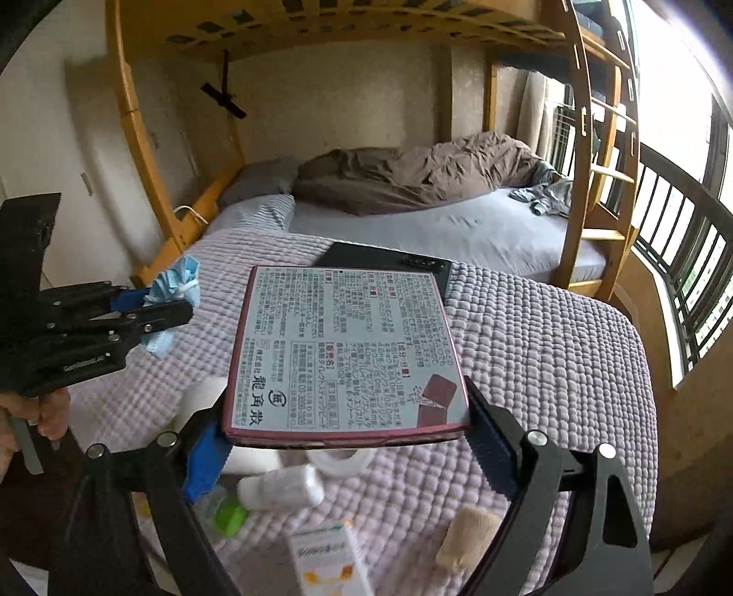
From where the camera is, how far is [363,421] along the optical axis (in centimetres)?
8.7

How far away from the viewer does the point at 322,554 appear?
0.370 ft

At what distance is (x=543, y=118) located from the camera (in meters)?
1.385

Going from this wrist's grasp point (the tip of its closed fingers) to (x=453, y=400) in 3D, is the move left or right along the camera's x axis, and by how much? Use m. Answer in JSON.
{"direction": "right", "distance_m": 0.035}

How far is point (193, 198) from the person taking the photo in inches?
75.35

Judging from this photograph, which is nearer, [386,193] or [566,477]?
[566,477]

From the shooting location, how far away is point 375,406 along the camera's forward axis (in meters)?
0.090

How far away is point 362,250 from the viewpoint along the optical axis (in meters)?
0.361

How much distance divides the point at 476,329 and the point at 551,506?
245mm

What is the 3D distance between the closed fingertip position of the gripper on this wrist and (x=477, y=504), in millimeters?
145

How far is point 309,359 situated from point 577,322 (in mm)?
321

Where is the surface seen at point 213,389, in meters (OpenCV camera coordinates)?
(-0.098, 0.056, 0.180)

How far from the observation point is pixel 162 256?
2.703 feet

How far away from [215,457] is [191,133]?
2.445 metres

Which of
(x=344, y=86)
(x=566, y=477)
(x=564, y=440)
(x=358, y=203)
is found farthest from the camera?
(x=344, y=86)

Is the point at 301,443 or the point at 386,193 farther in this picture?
the point at 386,193

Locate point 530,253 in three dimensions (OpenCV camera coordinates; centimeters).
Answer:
(75.1, -23.8, 100.1)

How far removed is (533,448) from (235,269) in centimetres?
40.9

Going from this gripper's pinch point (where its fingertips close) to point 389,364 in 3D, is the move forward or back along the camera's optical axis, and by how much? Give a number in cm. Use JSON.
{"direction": "back", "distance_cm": 2.9}

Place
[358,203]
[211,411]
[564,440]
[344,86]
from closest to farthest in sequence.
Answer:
[211,411]
[564,440]
[358,203]
[344,86]

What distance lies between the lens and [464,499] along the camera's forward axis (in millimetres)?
164

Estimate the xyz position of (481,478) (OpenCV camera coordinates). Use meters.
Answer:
(0.100, 0.129, 0.173)

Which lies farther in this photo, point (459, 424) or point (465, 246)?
point (465, 246)

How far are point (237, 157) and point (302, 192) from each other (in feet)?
2.743

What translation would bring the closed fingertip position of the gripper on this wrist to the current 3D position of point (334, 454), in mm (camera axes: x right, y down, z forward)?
(-14, 77, 75)

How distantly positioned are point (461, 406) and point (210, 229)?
123.7 centimetres

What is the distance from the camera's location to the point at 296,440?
0.082 meters
